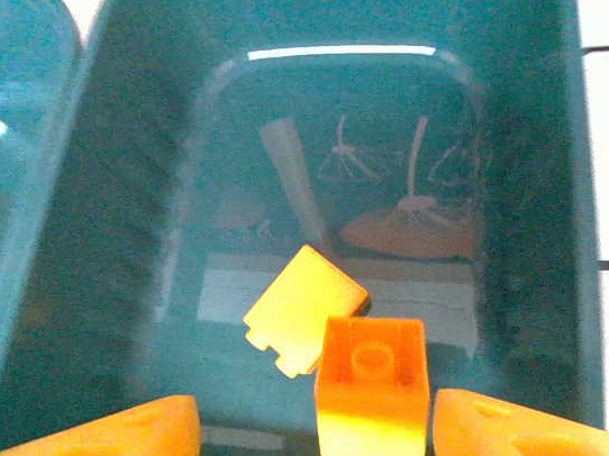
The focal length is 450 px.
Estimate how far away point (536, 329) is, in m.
0.131
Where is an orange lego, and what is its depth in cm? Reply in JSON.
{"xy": [372, 394], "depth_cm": 12.0}
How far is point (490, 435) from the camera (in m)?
0.069
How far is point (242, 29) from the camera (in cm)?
21.1
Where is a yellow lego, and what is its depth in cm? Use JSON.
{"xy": [305, 307], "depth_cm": 16.7}
